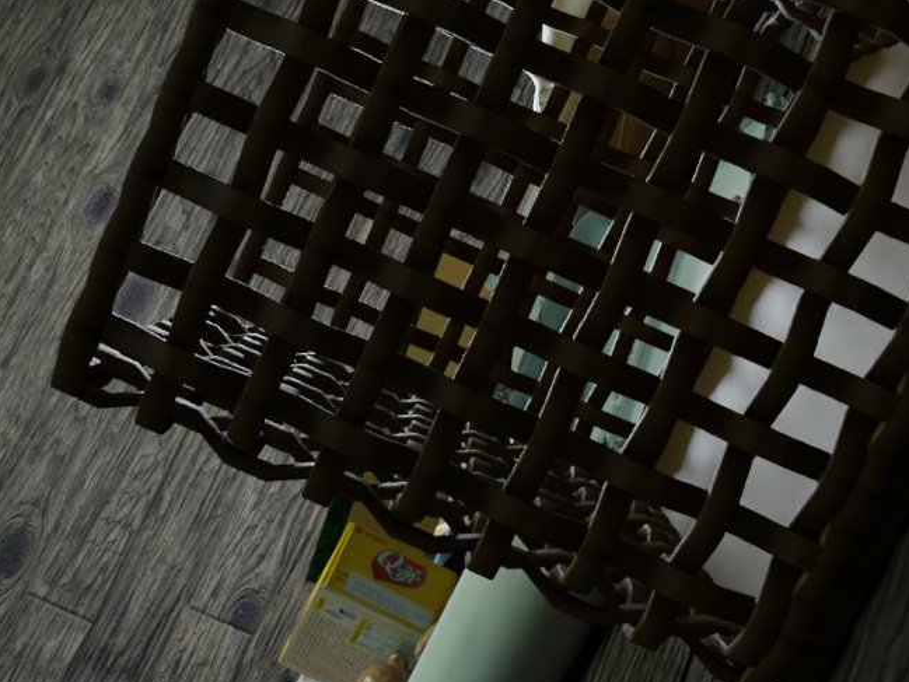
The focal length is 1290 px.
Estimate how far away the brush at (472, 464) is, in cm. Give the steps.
Edge pixels: (484, 434), (452, 529)
Physical size across the line of sight: about 10.2 cm
Apparent size = sqrt((484 - 452)^2 + (529 - 434)^2) = 100 px
Depth = focal length * physical size / apparent size = 1290 * 10.2 / 100 = 131.6 cm
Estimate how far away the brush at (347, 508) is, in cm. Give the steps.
Edge pixels: (462, 262), (314, 582)
Physical size across the line of sight: about 27.2 cm
Apparent size = sqrt((462 - 314)^2 + (582 - 262)^2) = 353 px
Depth = focal length * physical size / apparent size = 1290 * 27.2 / 353 = 99.4 cm
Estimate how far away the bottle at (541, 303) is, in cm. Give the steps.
Edge pixels: (580, 223), (513, 369)
Physical size across the line of sight: about 12.6 cm
Apparent size = sqrt((580 - 513)^2 + (369 - 223)^2) = 161 px
Depth = focal length * physical size / apparent size = 1290 * 12.6 / 161 = 101.0 cm
